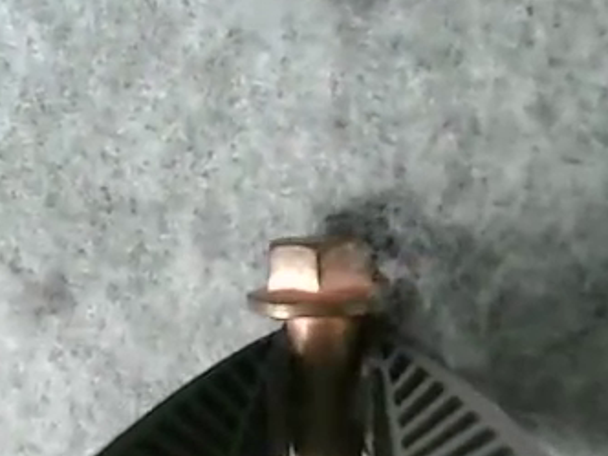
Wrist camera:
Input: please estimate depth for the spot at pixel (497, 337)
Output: 0.104 meters
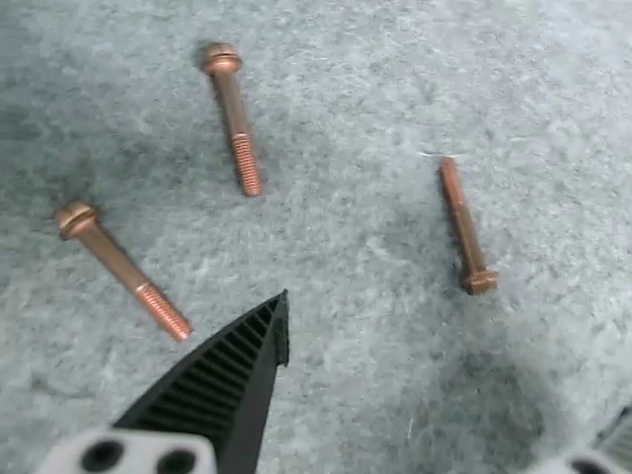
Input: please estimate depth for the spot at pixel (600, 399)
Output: 0.247 meters
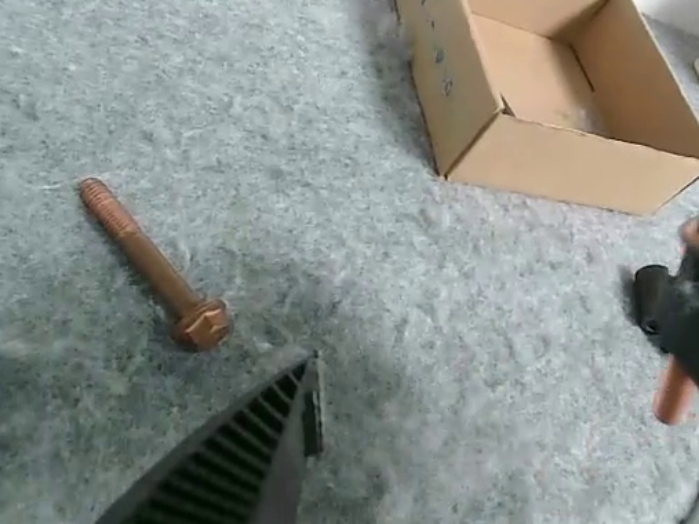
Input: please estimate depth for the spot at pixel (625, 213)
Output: 0.365 meters
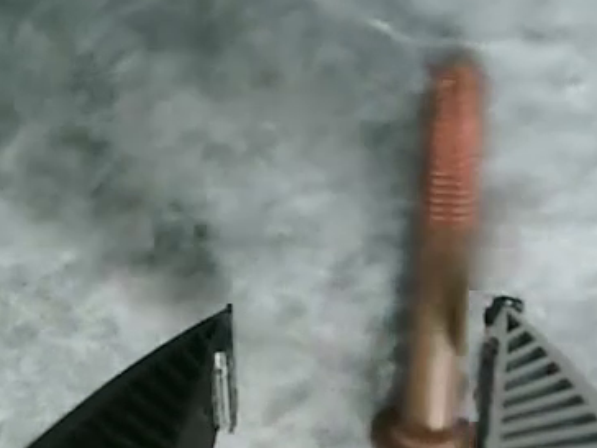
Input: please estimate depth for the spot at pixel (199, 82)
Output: 0.115 meters
